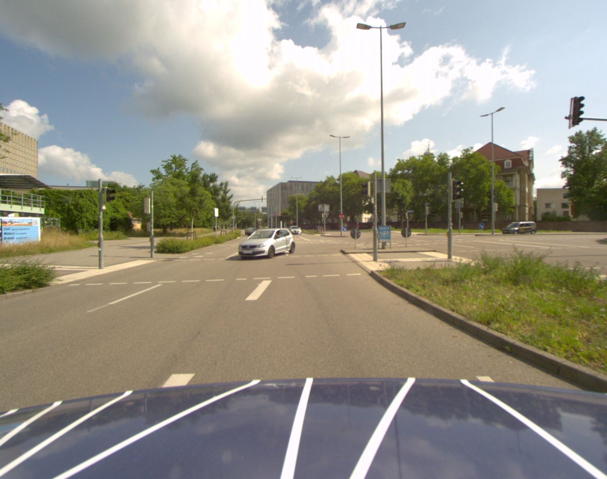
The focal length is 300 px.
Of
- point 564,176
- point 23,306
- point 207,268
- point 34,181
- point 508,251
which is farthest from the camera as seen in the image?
point 564,176

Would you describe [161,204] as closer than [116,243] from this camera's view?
No

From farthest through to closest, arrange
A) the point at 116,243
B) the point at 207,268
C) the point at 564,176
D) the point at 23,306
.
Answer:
1. the point at 564,176
2. the point at 116,243
3. the point at 207,268
4. the point at 23,306

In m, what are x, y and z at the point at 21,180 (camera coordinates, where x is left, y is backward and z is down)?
(50.52, -54.80, -10.56)

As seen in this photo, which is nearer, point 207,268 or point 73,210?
point 207,268

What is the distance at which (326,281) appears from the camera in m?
8.57

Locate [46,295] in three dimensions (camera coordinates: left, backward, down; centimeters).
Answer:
(688, -830, 149)

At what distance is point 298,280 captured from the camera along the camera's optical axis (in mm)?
9098

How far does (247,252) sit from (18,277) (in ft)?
25.3

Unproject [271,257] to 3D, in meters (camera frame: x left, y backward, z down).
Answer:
(1.50, -14.56, 0.84)

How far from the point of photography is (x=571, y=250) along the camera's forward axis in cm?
1471

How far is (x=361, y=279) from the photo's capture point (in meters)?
8.73

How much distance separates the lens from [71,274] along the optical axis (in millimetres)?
11482

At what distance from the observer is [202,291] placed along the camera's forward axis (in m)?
8.04

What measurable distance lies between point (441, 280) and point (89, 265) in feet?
46.9

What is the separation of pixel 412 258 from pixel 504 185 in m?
66.6

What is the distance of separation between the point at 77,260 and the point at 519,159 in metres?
89.3

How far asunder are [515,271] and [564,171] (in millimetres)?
87644

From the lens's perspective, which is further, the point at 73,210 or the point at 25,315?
the point at 73,210

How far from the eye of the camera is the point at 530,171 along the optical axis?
75.2 metres

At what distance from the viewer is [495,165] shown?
63.7 m

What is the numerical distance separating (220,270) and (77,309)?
536 centimetres

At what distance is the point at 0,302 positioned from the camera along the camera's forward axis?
7246 millimetres
